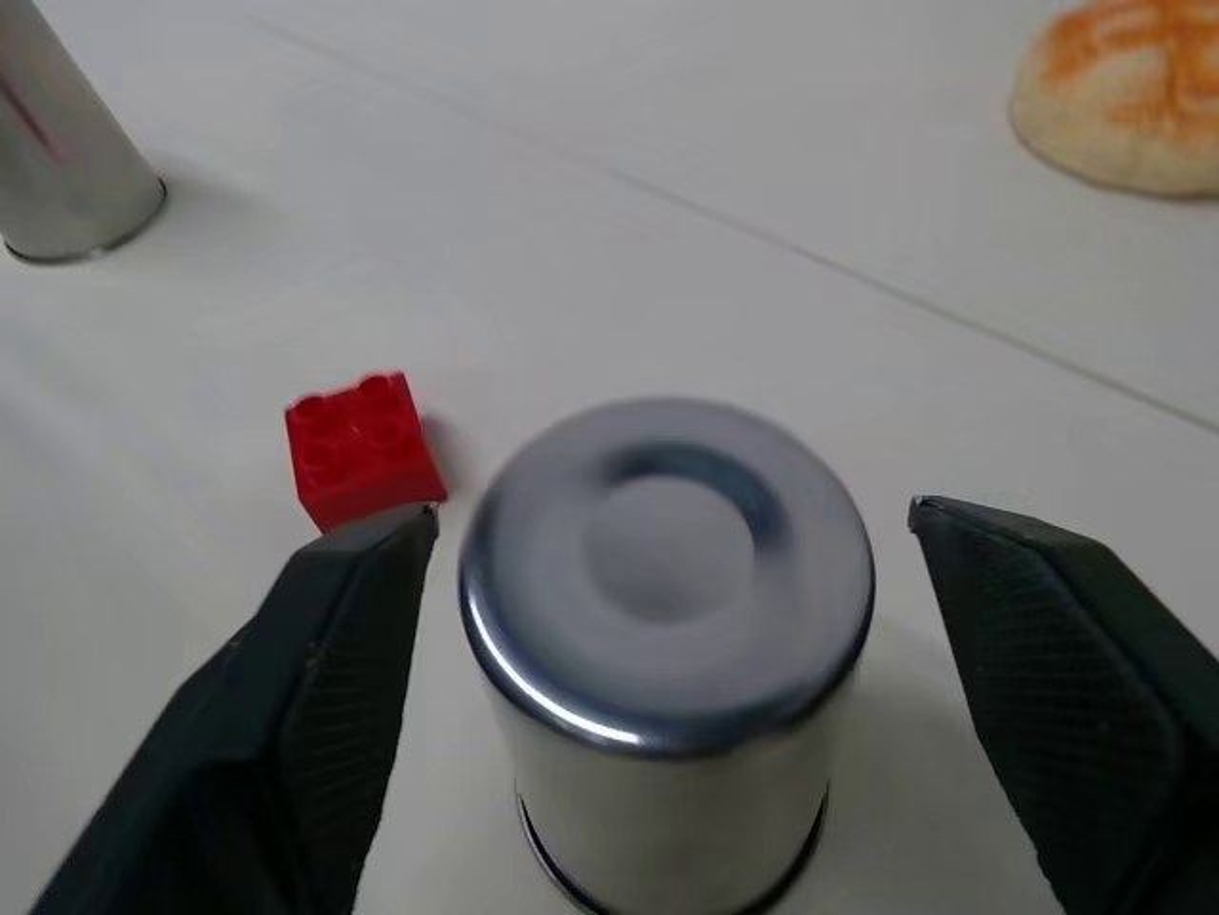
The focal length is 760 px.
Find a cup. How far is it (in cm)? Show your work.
Location: (667, 628)
Edges: (475, 656), (859, 656)
Apparent span = 859 − 475 = 384 px
True span ≈ 4.3 cm
Distance from the camera = focal length × true span ÷ apparent span = 760 × 4.3 ÷ 384 = 8.5 cm
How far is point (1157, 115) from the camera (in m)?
0.244
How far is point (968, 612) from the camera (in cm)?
8.7
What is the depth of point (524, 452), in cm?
9.7
